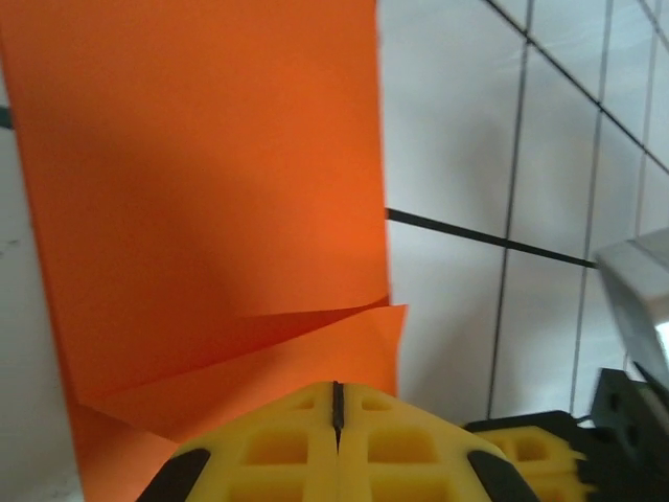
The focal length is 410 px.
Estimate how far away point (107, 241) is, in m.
0.09
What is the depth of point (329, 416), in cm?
7.5
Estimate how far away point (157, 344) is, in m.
0.10
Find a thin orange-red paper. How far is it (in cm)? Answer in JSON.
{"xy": [199, 136], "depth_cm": 9.8}
